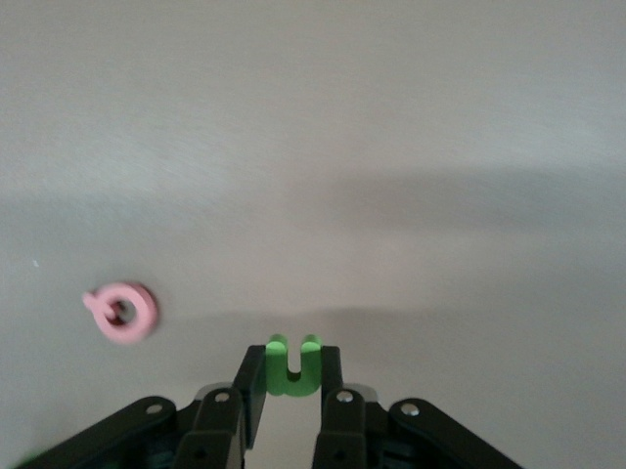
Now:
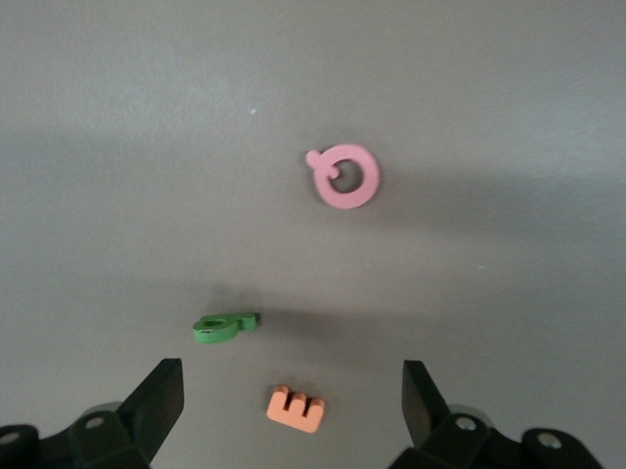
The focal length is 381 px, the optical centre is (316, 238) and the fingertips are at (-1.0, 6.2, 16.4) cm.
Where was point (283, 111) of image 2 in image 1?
[62, 260]
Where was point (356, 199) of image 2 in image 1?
[134, 335]
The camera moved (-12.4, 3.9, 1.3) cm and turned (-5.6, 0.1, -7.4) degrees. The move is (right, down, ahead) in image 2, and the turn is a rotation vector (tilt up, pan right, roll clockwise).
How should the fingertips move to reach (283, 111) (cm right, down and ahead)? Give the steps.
Same point in image 1: (62, 260)
Lens distortion: small
Corrected for the turn = (62, 260) rotated by (5.6, -0.1, 7.4) degrees = (62, 190)
Disparity in x = 62 − 283 = -221 px
Pixels from centre = 62 − 316 = -254 px
Depth = (focal length × move right − pixels from centre × move ahead) ÷ disparity = (381 × (-12.4) − (-254) × 1.3) ÷ (-221) = (-4724.4 − (-330.2)) ÷ (-221) = -4394.2 ÷ (-221) = 19.9 cm
Right of the camera = (x − centre x) × depth ÷ focal length = (283 − 316) × 19.9 ÷ 381 = -1.7 cm
Down from the camera = (y − centre y) × depth ÷ focal length = (111 − 238) × 19.9 ÷ 381 = -6.6 cm
Offset = (right, down, depth) − fingertips = (-1.7, -6.6, 19.9) − (-1.0, 6.2, 16.4) = (-0.7, -12.8, 3.5) cm
Between the fingers? no
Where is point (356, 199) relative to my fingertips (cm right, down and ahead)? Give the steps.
Same point in image 1: (134, 335)
Lens distortion: small
Corrected for the turn = (134, 335) rotated by (5.6, -0.1, 7.4) degrees = (128, 273)
Disparity in x = 128 − 356 = -228 px
Pixels from centre = 128 − 316 = -188 px
Depth = (focal length × move right − pixels from centre × move ahead) ÷ disparity = (381 × (-12.4) − (-188) × 1.3) ÷ (-228) = (-4724.4 − (-244.4)) ÷ (-228) = -4480 ÷ (-228) = 19.6 cm
Right of the camera = (x − centre x) × depth ÷ focal length = (356 − 316) × 19.6 ÷ 381 = 2.1 cm
Down from the camera = (y − centre y) × depth ÷ focal length = (199 − 238) × 19.6 ÷ 381 = -2.0 cm
Offset = (right, down, depth) − fingertips = (2.1, -2.0, 19.6) − (-1.0, 6.2, 16.4) = (3.1, -8.2, 3.2) cm
Between the fingers? no
